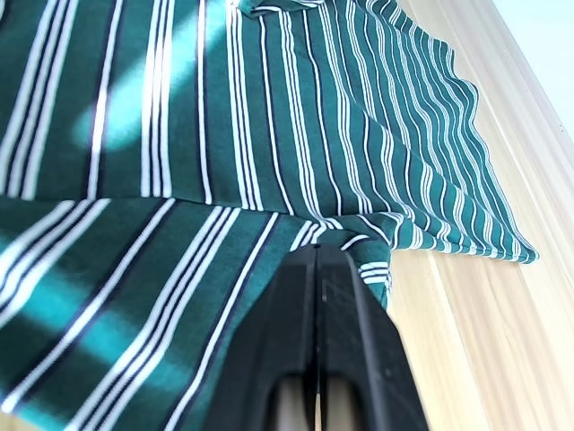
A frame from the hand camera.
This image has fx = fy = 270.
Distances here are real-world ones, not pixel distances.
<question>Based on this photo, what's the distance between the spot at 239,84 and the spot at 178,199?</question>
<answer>0.090 m</answer>
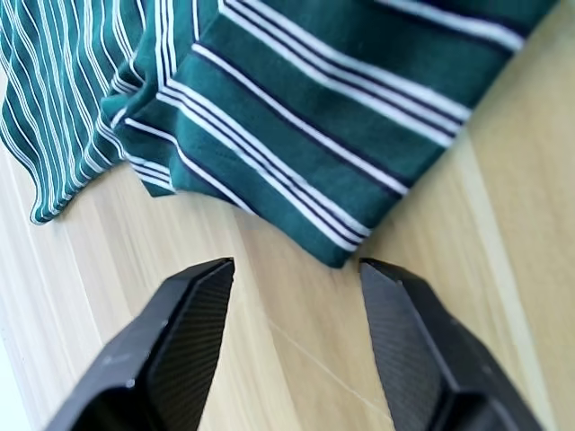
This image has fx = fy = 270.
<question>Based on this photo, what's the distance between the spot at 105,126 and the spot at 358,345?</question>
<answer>0.176 m</answer>
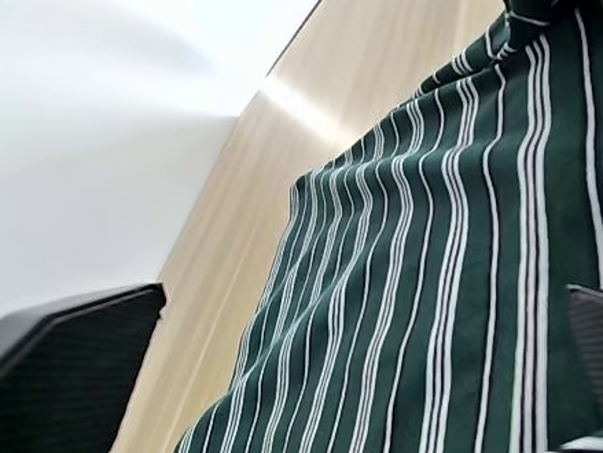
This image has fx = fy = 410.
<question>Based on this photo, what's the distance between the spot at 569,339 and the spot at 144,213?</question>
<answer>0.763 m</answer>
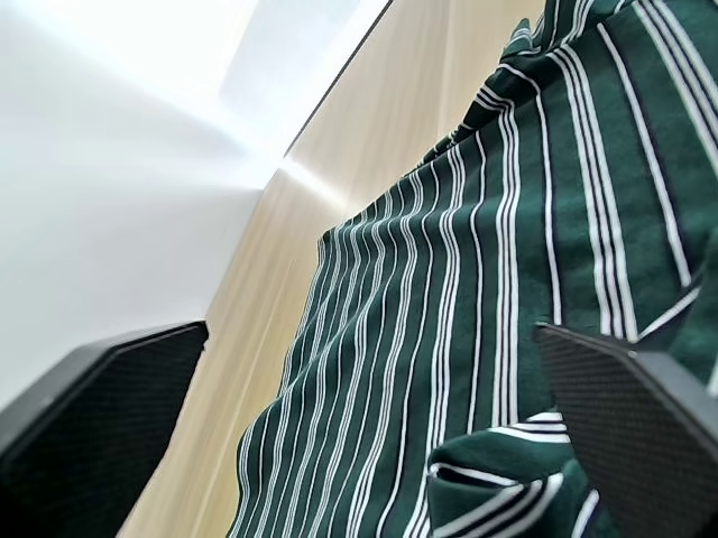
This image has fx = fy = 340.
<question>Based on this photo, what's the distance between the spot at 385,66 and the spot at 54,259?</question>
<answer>0.651 m</answer>
